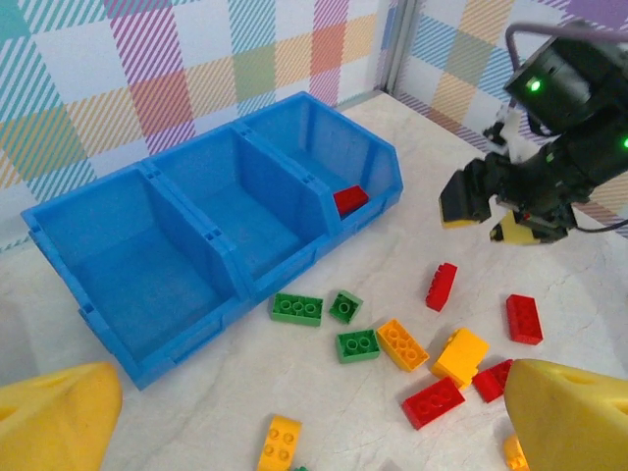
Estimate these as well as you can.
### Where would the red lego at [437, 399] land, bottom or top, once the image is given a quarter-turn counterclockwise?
top

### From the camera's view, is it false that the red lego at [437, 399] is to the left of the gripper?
yes

